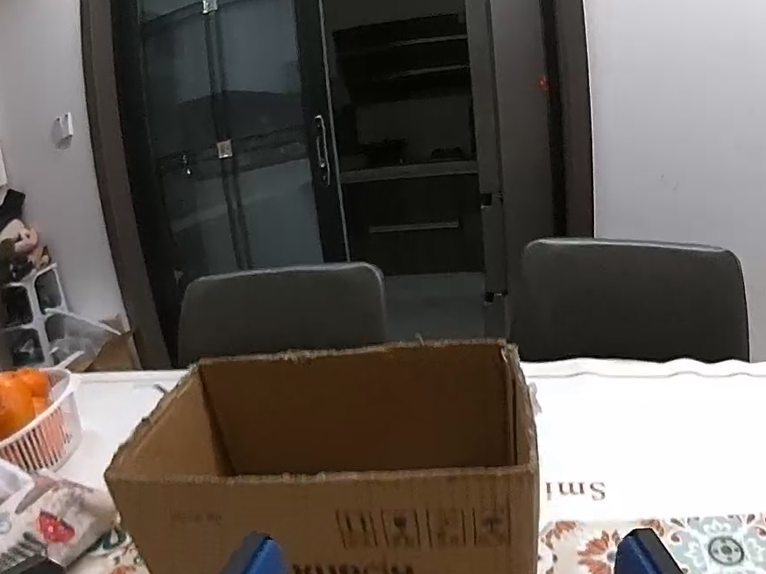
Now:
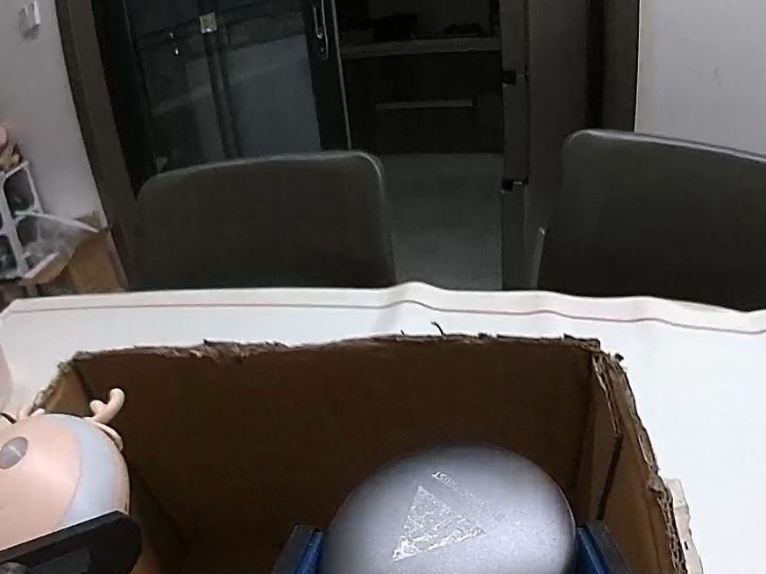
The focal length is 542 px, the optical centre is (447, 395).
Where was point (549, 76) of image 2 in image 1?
[520, 196]
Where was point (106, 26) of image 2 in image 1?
[132, 144]
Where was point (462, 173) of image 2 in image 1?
[450, 292]
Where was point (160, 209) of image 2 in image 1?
[203, 305]
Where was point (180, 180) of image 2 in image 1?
[221, 282]
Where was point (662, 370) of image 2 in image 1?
[589, 407]
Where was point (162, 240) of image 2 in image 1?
[205, 330]
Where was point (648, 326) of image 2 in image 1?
[582, 378]
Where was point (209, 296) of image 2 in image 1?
hidden
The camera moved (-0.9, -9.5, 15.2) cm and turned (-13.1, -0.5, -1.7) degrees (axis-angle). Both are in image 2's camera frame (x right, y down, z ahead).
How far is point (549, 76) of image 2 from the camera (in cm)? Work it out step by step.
Same point in image 1: (520, 196)
Lens distortion: too large to triangulate
Depth ≈ 121.8 cm
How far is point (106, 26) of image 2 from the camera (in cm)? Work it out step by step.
Same point in image 1: (132, 144)
Lens distortion: too large to triangulate
Depth ≈ 107.5 cm
